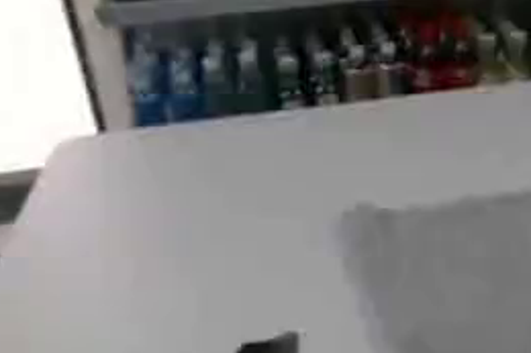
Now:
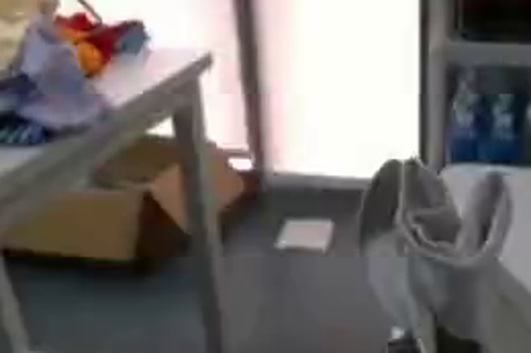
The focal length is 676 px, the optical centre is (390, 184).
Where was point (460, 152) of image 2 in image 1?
[144, 115]
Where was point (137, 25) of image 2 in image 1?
out of view
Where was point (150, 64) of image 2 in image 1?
out of view
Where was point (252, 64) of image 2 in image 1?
out of view
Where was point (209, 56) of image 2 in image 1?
out of view
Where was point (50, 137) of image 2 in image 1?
out of view
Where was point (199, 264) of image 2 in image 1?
out of view
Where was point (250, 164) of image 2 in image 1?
out of view
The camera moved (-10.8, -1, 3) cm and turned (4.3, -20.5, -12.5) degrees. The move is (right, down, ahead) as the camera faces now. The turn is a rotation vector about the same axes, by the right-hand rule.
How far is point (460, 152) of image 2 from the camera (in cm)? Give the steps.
Match in image 1: (144, 115)
Lens distortion: small
Without the rotation = (144, 115) rotated by (-4.3, 20.5, 12.5) degrees = (409, 146)
Disparity in x = 409 − 460 = -51 px
Pixels from centre = 409 − 390 = 19 px
Depth = (focal length × move right − pixels from centre × move ahead) / disparity = (676 × (-10.8) − 19 × 3) / (-51) = (-7300.8 − 57) / (-51) = -7357.8 / (-51) = 144.3 cm
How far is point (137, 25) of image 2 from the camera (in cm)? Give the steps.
Match in image 1: out of view, so can't triangulate
Estimated depth ≈ 110.6 cm
